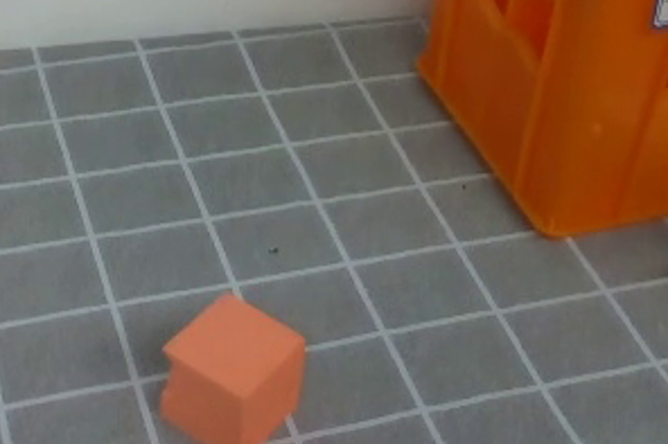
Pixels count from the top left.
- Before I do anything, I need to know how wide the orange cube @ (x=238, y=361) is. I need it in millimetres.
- Around 52 mm, I'd say.
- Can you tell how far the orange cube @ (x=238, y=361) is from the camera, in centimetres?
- Close to 47 cm.
